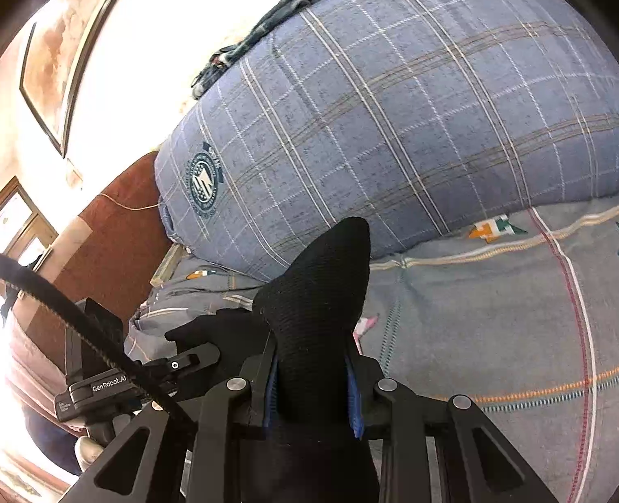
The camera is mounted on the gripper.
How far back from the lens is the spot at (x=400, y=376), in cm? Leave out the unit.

23.4

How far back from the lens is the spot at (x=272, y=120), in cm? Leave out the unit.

39.2

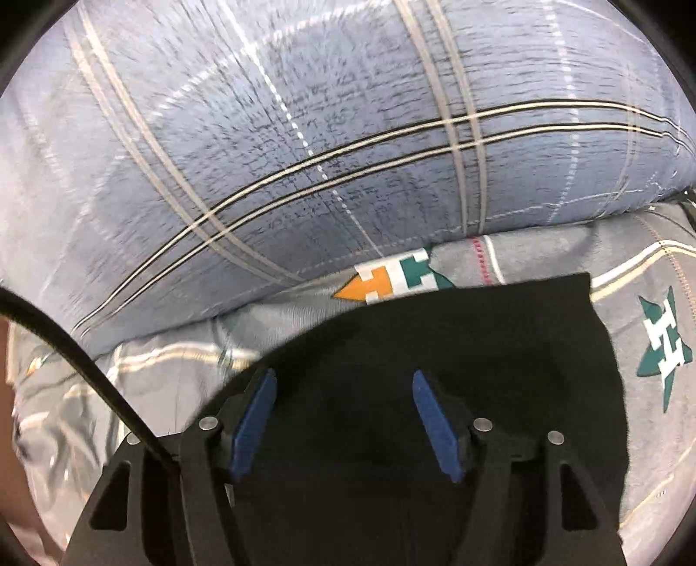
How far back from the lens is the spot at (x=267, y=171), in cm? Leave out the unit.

12.7

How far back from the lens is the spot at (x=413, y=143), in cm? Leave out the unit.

11.8

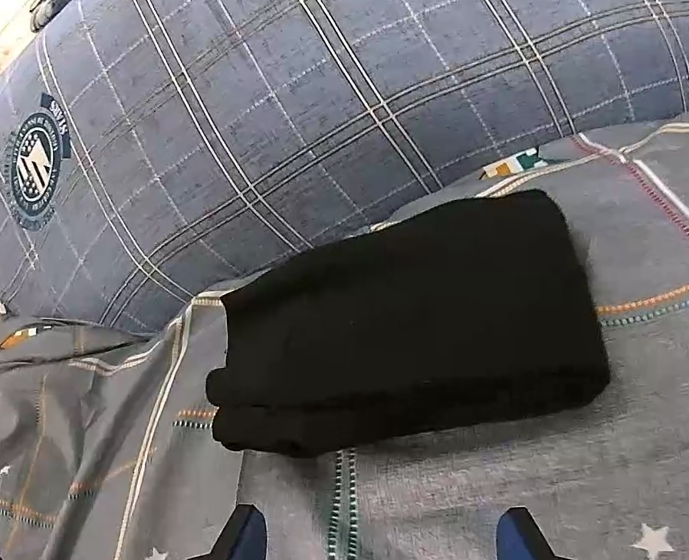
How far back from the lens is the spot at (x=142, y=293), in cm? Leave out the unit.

55.5

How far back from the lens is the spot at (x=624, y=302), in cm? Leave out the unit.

22.7

